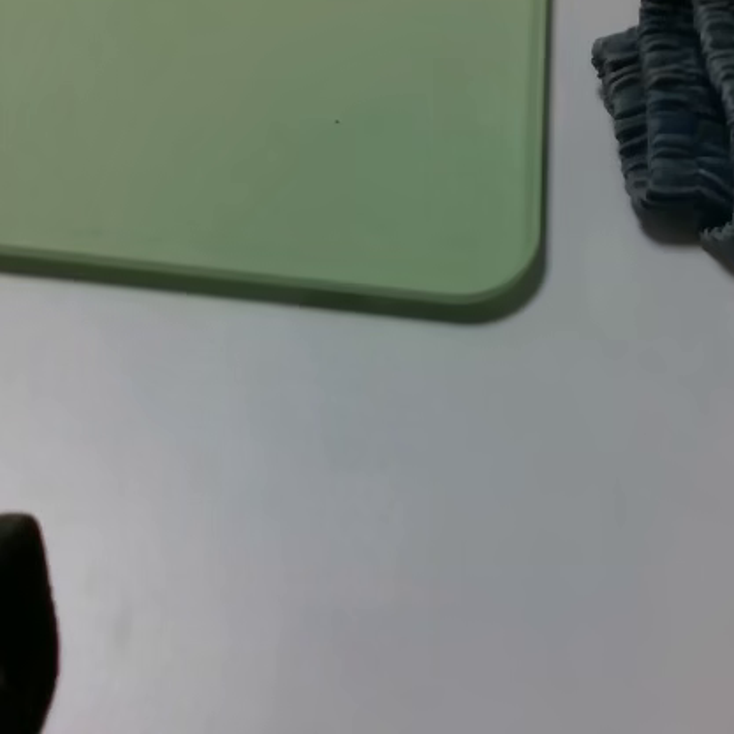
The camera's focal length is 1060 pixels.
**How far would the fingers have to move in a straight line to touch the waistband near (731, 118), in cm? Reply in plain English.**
The Euclidean distance from the gripper fingertips to the waistband near (731, 118) is 28.2 centimetres.

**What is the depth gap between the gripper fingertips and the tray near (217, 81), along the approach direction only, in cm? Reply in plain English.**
The approach-axis offset between the TCP and the tray near (217, 81) is 33.4 centimetres.

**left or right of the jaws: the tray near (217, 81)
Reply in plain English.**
In this image, the tray near (217, 81) sits on the gripper's left.

